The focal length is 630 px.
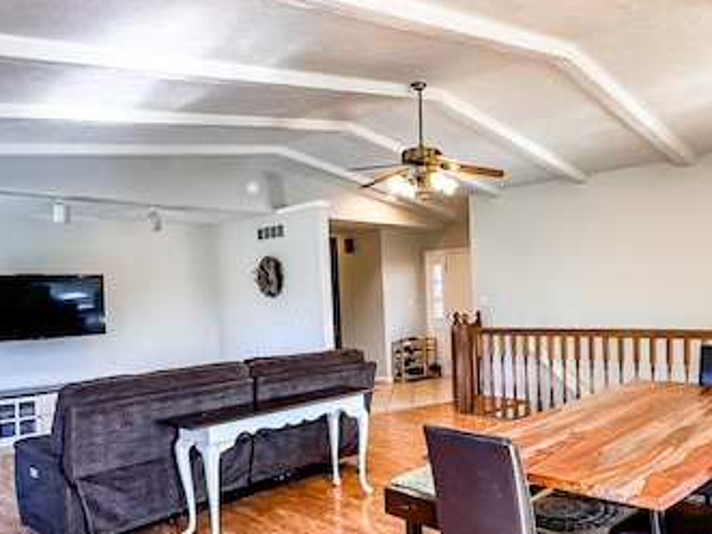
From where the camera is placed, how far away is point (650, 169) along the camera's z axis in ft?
21.2

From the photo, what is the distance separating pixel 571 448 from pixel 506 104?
347cm

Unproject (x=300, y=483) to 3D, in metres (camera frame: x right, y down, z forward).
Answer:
(-0.41, 1.61, 4.51)

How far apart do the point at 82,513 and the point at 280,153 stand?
4.31 meters

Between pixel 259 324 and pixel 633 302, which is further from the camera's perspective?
pixel 259 324

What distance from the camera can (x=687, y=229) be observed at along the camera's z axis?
6162mm

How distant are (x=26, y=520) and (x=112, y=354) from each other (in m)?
4.39

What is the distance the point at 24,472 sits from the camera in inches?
148

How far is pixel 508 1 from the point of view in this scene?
10.8 feet

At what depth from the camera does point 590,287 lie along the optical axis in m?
6.90

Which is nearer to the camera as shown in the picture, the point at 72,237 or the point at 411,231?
the point at 72,237

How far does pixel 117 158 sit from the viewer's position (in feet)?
21.2

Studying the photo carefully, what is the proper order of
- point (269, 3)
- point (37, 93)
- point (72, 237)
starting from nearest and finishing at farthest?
point (269, 3) → point (37, 93) → point (72, 237)

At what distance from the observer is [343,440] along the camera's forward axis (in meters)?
4.64

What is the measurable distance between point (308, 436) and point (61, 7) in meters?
2.85

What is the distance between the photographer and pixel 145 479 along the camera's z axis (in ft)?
12.0

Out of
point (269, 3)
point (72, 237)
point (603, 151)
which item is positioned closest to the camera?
point (269, 3)

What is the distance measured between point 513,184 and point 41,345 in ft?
18.9

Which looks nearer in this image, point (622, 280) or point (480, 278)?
point (622, 280)

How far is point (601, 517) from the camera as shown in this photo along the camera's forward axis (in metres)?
3.37

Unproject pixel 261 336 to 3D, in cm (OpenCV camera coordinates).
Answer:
(-124, 98, 853)

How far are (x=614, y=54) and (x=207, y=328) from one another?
259 inches

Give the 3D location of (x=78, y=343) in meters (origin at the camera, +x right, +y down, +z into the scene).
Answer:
(-3.28, 0.97, 7.77)
